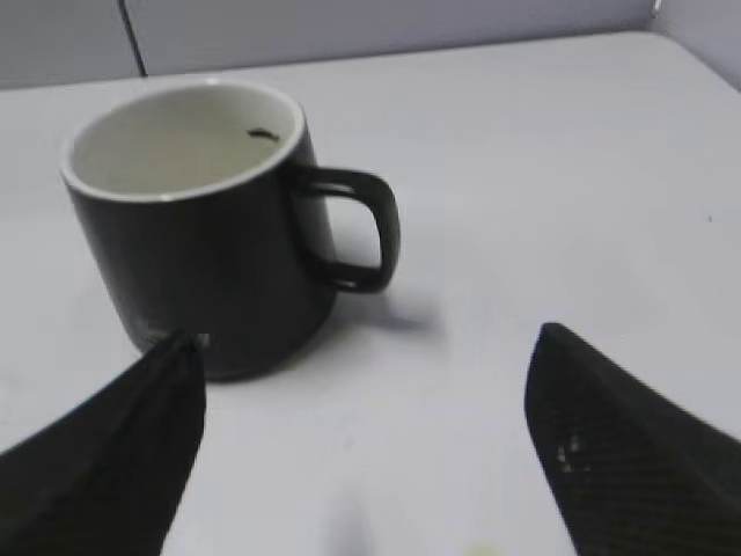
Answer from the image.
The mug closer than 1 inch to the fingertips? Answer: no
